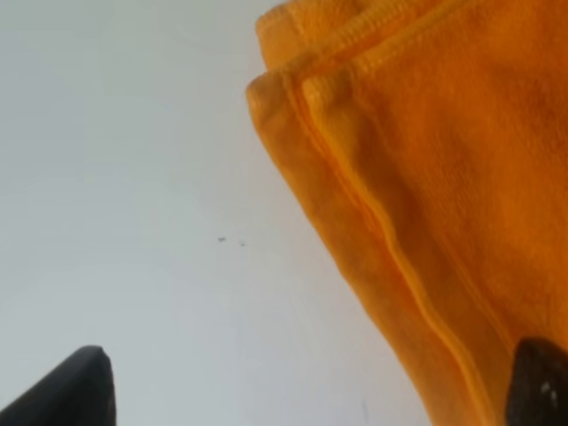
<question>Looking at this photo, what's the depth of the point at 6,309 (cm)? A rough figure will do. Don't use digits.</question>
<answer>thirty centimetres</answer>
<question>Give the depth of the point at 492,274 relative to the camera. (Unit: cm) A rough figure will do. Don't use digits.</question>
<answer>twenty-two centimetres</answer>
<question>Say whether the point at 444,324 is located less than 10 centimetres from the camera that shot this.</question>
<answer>no</answer>
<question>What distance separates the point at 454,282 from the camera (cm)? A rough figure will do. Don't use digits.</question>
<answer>twenty-two centimetres</answer>
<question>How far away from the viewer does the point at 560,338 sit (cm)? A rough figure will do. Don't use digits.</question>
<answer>twenty-two centimetres</answer>
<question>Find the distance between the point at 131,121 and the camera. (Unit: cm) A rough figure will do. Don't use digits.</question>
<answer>twenty-eight centimetres</answer>
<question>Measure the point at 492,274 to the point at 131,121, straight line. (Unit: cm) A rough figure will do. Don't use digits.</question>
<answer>sixteen centimetres</answer>
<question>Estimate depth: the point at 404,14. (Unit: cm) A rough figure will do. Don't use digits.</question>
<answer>twenty-one centimetres</answer>
